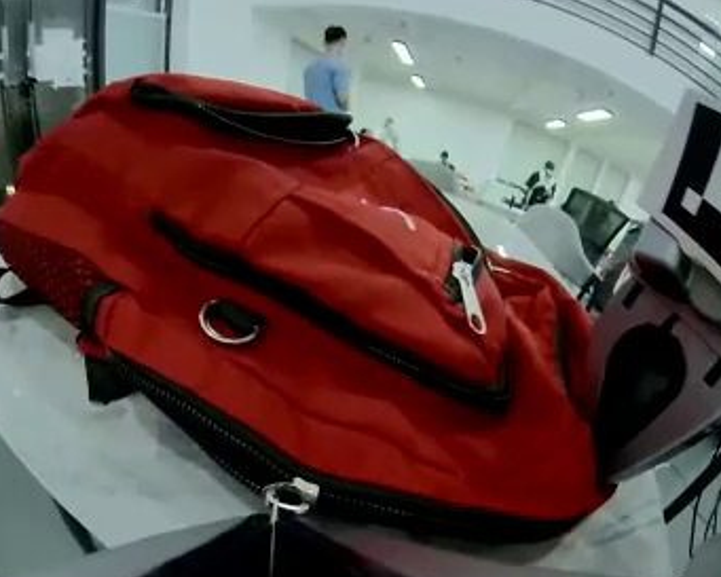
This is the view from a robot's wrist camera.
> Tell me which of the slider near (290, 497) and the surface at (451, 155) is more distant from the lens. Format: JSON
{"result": "surface at (451, 155)"}
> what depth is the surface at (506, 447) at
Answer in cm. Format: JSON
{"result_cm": 14.2}
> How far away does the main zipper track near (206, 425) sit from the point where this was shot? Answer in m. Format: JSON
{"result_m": 0.096}
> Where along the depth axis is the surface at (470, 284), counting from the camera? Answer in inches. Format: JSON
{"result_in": 7.3}
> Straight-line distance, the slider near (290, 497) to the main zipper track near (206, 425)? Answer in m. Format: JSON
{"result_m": 0.043}
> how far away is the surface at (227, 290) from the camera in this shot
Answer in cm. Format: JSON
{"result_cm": 14.8}
